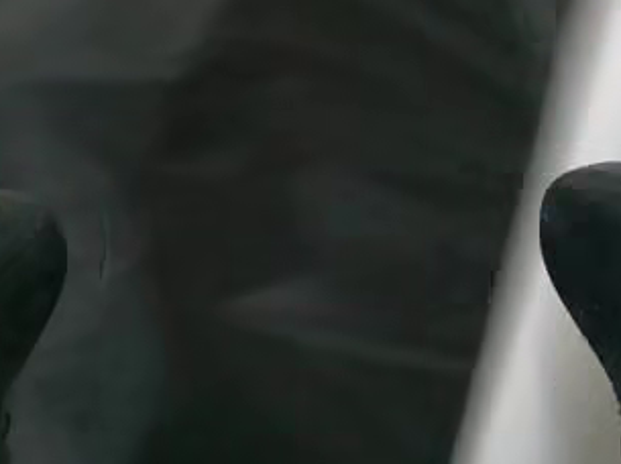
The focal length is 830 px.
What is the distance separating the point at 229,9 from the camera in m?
0.331

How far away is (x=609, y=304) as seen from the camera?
88 mm

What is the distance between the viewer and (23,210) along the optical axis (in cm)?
9.0

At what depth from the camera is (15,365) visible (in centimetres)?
8.5
